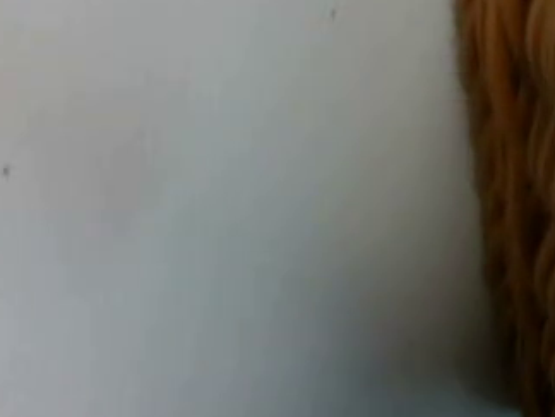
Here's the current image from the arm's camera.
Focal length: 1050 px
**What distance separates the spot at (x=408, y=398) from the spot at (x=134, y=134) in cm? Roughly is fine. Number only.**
7

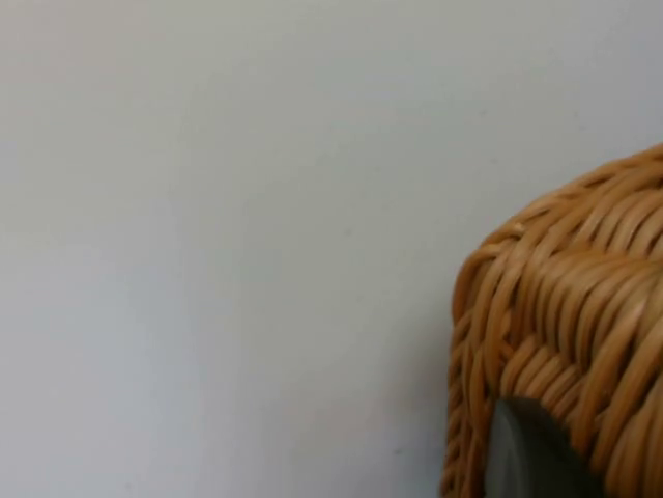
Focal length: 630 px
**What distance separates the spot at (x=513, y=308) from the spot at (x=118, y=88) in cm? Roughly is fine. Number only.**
11

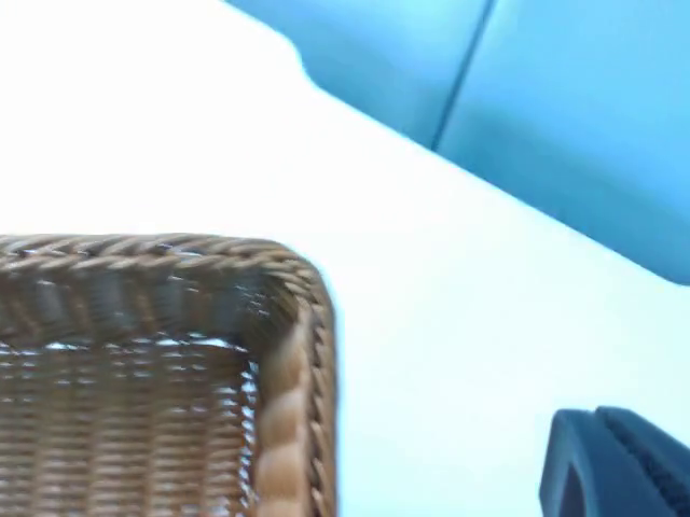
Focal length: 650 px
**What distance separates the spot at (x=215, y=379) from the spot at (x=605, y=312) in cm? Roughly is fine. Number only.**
30

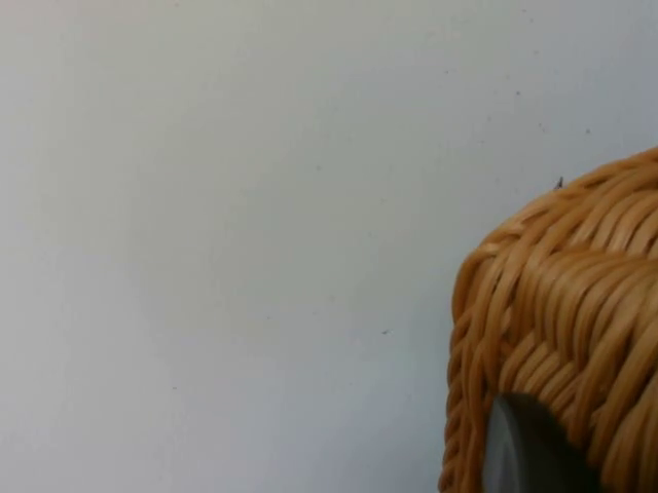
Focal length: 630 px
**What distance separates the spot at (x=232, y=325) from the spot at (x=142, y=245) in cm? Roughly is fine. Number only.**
5

